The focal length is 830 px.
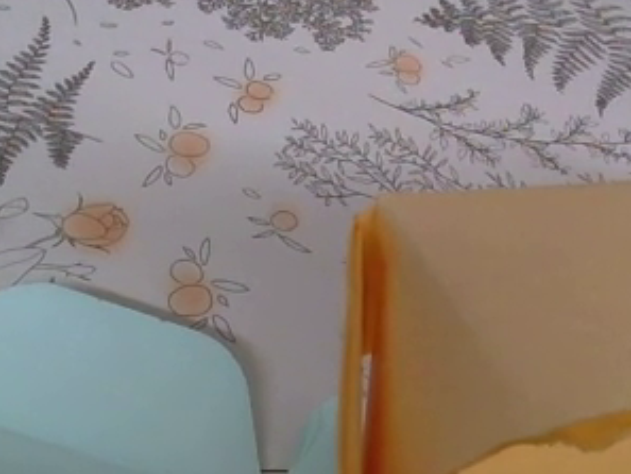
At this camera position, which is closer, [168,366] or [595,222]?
[595,222]

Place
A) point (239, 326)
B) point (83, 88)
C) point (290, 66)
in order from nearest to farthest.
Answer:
point (239, 326) < point (83, 88) < point (290, 66)

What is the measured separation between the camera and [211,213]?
265 millimetres

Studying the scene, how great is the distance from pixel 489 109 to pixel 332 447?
0.507 ft

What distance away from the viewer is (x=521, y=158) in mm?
303

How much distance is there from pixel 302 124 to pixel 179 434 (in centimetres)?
12.6

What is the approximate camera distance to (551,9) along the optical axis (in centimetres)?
36.1

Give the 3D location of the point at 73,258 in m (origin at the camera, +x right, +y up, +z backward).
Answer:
(-0.071, -0.006, -0.247)

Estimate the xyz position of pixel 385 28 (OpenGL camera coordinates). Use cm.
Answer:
(2.8, 8.3, -33.4)

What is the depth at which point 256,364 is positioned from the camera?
23.6 centimetres

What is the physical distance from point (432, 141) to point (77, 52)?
5.12 inches

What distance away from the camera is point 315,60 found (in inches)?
12.44

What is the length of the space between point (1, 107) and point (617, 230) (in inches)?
9.77

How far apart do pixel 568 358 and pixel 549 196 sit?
0.028 metres

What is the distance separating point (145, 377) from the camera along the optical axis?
212 millimetres

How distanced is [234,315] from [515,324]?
7.48 inches

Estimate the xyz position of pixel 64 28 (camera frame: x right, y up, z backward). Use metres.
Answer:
(-0.090, 0.075, -0.304)

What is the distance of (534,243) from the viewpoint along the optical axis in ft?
0.229

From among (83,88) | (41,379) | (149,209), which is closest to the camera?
(41,379)

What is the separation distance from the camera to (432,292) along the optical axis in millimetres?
66

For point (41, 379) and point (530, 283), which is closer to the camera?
point (530, 283)

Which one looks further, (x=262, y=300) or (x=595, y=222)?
(x=262, y=300)

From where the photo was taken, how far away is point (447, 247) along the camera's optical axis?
0.071 meters
